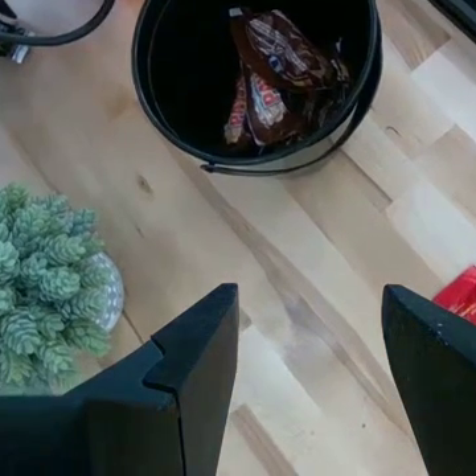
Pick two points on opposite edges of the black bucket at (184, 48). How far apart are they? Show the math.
Actual size ~ 14.0 cm
Edges: (136, 87), (376, 87)
Apparent size = 376 - 136 = 240 px
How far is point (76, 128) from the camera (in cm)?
39.8
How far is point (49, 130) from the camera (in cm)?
40.4
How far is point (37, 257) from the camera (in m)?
0.273
